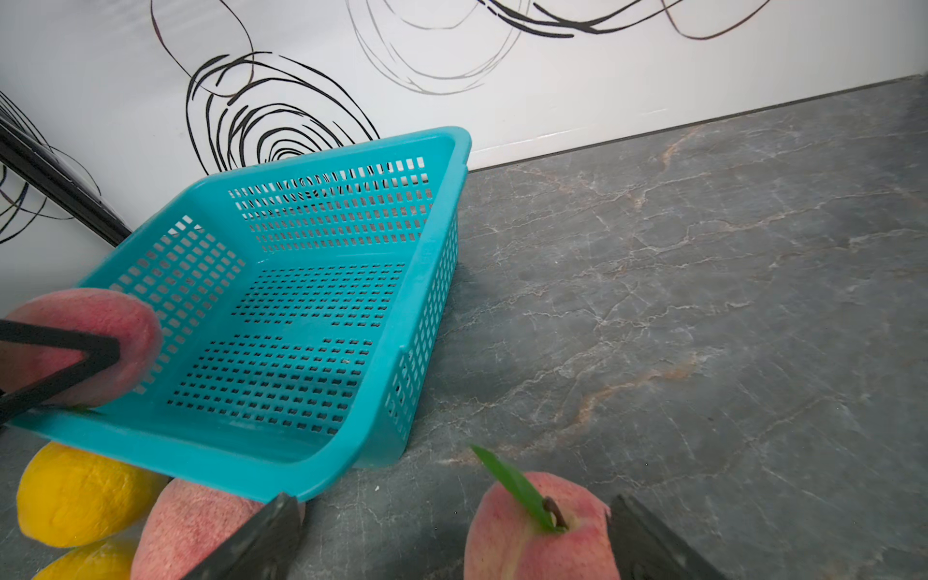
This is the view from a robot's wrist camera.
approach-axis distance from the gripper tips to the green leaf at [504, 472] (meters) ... 0.022
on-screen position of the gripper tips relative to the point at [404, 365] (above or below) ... below
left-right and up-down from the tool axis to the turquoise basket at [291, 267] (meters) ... left 0.207 / down 0.071
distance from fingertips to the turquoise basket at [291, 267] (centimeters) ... 38.1
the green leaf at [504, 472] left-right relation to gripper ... right
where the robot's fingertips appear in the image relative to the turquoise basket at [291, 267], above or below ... below
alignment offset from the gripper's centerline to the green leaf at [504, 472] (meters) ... right 0.019 / down 0.029
